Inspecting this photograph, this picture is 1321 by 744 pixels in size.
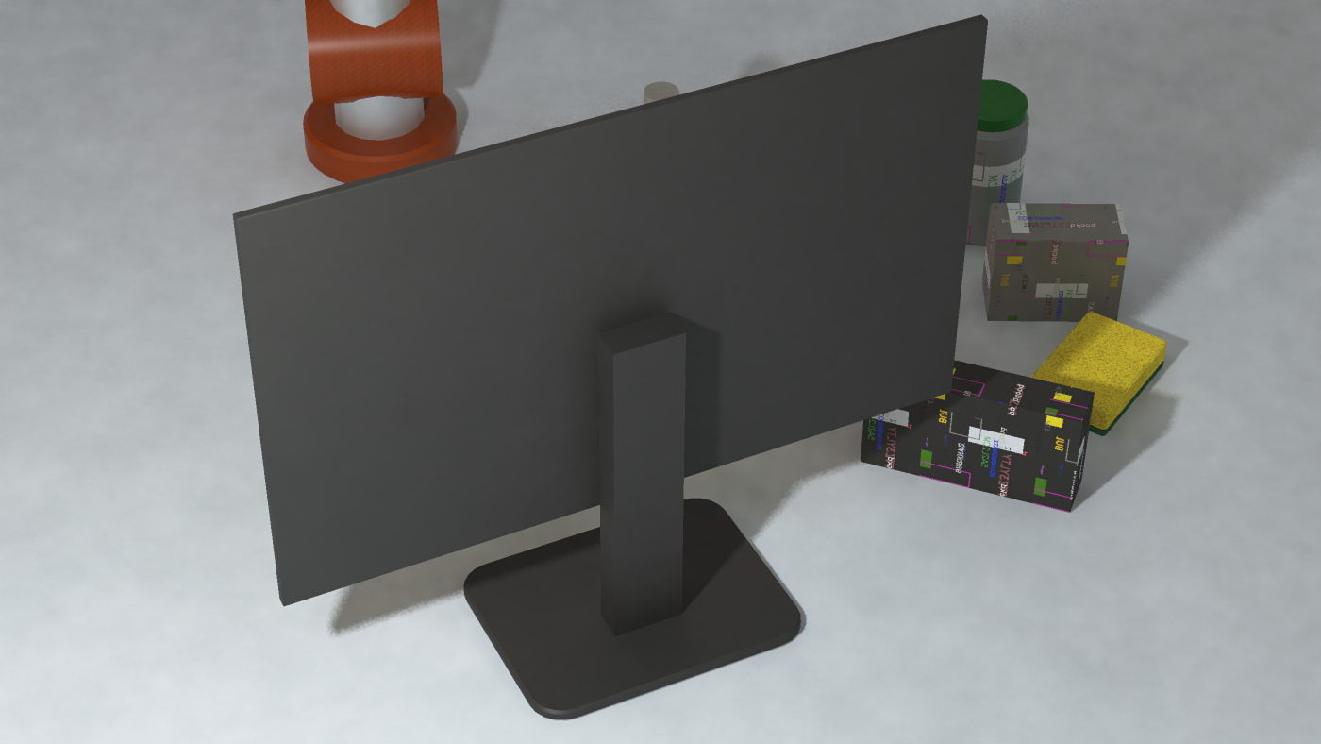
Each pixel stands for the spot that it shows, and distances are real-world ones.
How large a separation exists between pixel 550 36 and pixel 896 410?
712 millimetres

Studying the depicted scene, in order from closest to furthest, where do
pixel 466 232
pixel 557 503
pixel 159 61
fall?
pixel 466 232 → pixel 557 503 → pixel 159 61

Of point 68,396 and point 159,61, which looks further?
point 159,61

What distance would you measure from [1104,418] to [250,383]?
2.313 ft

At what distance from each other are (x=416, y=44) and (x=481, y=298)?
0.658 m

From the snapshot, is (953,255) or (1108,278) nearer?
(953,255)

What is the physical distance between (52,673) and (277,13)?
36.04 inches

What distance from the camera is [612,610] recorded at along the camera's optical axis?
192.5cm

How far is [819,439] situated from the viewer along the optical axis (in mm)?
2126

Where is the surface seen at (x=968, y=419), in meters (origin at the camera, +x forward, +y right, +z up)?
(2.037, 0.240, -0.037)

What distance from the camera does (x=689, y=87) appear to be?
2.524 metres

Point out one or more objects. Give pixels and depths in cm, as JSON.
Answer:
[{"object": "box", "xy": [990, 436], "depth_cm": 204.0}, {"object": "sponge", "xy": [1105, 365], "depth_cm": 215.8}]

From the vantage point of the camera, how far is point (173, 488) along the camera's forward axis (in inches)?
81.72

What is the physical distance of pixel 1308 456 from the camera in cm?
211.3

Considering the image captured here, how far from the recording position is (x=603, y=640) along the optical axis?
6.346 ft

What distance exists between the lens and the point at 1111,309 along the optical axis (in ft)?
7.336

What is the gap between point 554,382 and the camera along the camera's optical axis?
1794 millimetres

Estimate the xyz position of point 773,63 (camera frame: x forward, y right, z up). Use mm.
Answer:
(2557, 110, 302)
